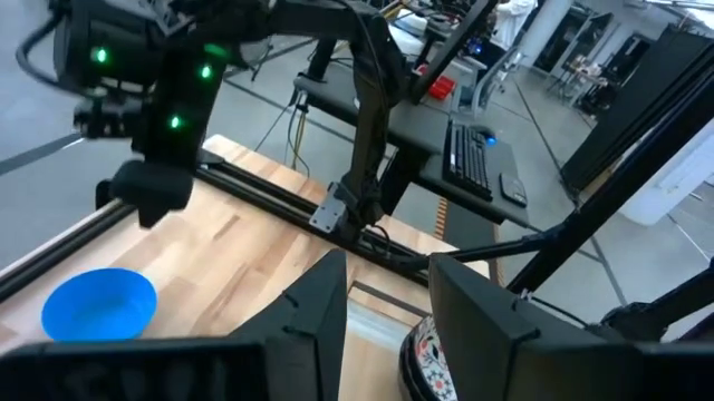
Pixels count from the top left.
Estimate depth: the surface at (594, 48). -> 518.5 centimeters
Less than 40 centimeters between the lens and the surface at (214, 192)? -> no
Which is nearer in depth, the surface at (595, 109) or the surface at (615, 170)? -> the surface at (615, 170)
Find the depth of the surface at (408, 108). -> 114.4 centimeters
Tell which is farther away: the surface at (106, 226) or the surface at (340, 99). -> the surface at (340, 99)
